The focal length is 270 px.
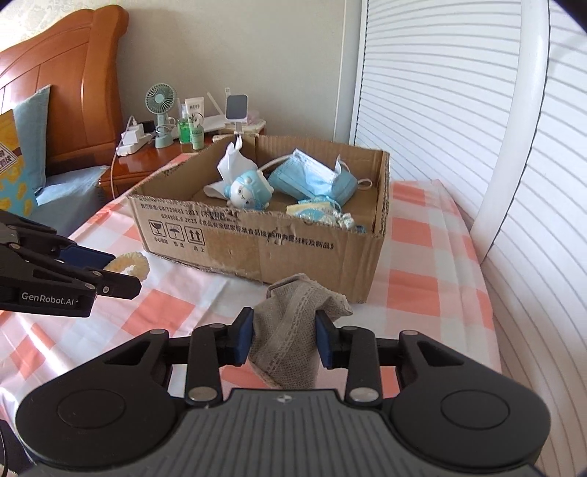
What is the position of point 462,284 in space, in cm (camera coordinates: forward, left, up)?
(26.1, -20.1, -3.7)

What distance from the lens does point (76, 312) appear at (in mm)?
111

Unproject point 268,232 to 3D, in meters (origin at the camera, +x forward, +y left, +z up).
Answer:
(0.220, 0.013, 0.016)

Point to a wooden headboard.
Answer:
(73, 73)

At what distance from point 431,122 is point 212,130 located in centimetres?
66.4

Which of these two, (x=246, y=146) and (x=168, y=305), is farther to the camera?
(x=246, y=146)

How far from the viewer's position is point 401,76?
22.00 inches

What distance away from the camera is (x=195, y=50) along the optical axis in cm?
75.6

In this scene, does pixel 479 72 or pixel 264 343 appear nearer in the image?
pixel 264 343

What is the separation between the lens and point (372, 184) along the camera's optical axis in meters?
0.41

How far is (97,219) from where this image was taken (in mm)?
346

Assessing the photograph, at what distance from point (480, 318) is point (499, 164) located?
220mm

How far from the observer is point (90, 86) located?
1.989 feet

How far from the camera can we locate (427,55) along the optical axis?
0.43m

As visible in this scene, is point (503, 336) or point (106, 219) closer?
point (503, 336)

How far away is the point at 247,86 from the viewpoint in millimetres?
875

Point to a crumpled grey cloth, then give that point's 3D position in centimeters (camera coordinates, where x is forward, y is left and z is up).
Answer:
[293,312], at (13.4, -0.5, -3.0)

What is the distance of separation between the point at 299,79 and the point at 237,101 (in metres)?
0.32

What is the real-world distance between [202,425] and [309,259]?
0.18 metres
